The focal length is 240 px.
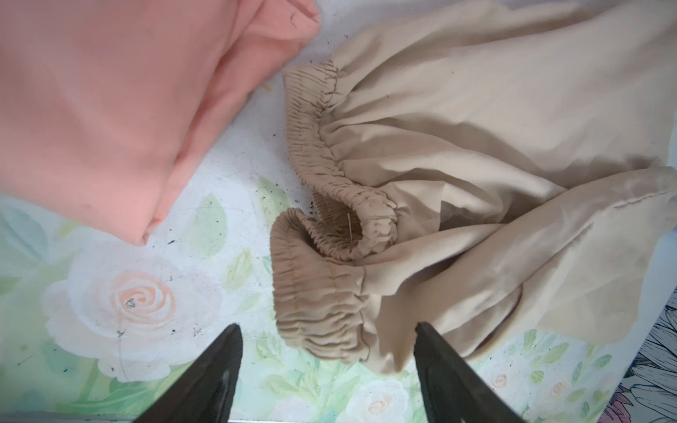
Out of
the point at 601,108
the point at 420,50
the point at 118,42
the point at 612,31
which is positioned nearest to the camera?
the point at 118,42

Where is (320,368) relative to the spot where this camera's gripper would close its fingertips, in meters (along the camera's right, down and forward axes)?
(-0.010, 0.107, 0.149)

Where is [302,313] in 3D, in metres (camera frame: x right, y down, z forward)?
(-0.015, 0.053, 0.122)

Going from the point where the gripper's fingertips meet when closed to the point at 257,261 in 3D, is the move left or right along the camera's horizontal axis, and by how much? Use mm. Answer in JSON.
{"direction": "left", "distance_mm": 61}

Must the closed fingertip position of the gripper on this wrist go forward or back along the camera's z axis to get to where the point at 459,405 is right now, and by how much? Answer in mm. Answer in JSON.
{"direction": "back", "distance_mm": 28}

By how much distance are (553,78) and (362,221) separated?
9.41 inches

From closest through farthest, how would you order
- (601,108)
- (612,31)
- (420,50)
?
(420,50), (612,31), (601,108)

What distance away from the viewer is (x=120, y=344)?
0.600 ft

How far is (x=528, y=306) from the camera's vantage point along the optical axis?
163 mm

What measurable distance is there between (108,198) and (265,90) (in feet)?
0.38

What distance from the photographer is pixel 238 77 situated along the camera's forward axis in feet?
0.50

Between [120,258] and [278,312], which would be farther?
[120,258]

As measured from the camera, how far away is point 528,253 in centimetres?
16.5

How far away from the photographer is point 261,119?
0.17 metres

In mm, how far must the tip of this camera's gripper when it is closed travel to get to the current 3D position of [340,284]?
34

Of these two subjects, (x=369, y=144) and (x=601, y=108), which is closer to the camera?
(x=369, y=144)

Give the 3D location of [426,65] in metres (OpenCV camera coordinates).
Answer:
(0.066, -0.090, 0.164)

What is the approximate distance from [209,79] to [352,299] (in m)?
0.14

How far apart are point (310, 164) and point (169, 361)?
193 millimetres

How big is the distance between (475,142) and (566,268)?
112mm

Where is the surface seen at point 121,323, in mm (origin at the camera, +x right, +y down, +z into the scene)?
(-158, 85, 180)

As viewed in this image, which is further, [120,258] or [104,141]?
[120,258]

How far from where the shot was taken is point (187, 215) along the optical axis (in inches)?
6.93

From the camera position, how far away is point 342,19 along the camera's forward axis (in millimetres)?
175

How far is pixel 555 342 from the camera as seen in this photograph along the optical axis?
0.36m

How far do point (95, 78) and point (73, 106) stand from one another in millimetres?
18

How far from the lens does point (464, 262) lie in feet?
0.52
